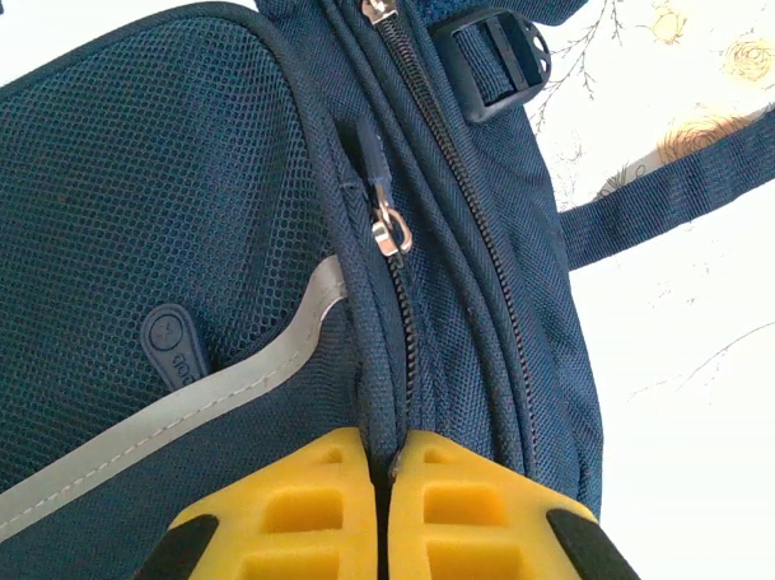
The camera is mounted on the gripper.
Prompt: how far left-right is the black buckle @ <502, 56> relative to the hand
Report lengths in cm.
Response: right by 4.0 cm

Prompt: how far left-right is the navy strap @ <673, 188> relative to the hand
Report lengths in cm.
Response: right by 12.0 cm

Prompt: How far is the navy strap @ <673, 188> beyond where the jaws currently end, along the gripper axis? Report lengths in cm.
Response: 12.5 cm

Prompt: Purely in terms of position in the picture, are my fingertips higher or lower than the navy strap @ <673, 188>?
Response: lower

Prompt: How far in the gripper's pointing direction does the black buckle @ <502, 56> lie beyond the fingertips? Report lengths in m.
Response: 0.107 m

